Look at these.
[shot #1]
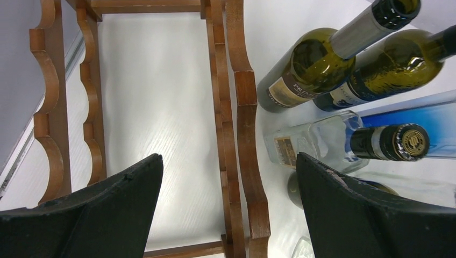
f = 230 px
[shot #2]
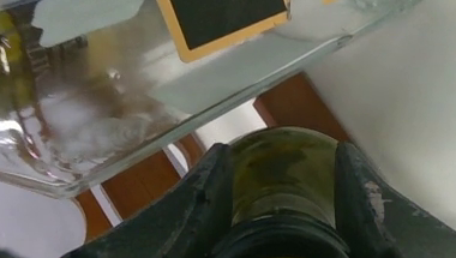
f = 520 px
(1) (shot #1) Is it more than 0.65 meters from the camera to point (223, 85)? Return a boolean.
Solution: false
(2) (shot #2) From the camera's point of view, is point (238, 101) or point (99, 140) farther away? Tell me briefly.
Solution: Point (238, 101) is farther.
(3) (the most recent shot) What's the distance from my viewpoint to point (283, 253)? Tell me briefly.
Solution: That's 0.097 meters.
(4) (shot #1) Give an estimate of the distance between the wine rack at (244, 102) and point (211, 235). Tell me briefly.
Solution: Somewhere around 0.322 meters.
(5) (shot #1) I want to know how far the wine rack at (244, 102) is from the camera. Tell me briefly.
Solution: Somewhere near 0.171 meters.
